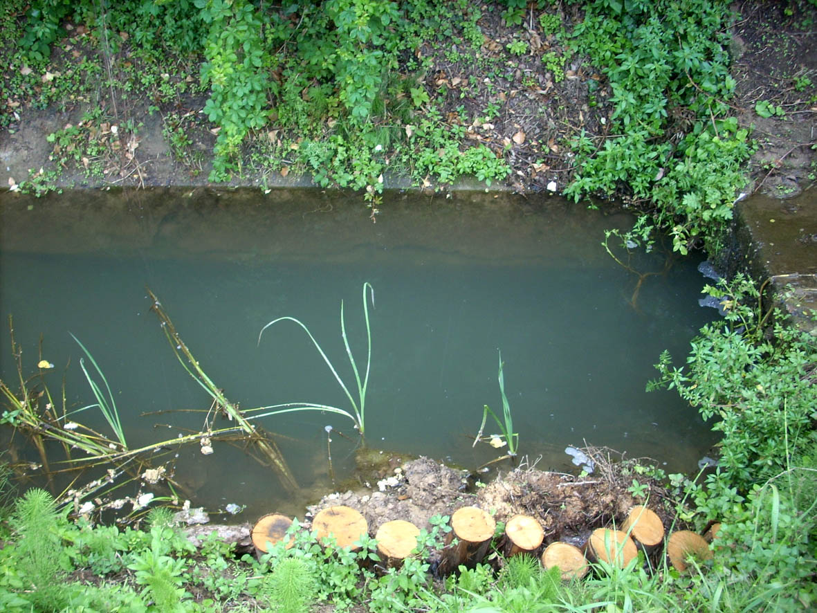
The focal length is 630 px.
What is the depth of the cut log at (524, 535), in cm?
262.9
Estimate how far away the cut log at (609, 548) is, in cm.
259.2
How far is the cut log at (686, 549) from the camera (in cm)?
260.2
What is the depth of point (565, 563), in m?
2.551
